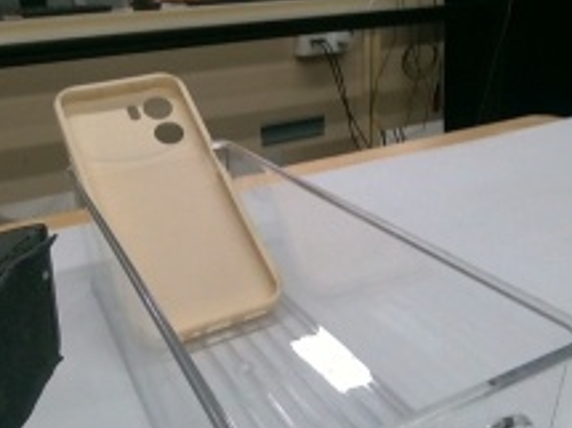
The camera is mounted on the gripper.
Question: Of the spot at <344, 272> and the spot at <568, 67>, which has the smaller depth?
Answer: The spot at <344, 272>.

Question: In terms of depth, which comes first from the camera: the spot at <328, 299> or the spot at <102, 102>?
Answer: The spot at <328, 299>.

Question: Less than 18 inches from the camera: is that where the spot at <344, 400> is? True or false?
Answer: True.

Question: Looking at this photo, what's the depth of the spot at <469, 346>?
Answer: 7.7 inches.

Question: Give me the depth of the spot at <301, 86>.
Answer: 66.4 inches.

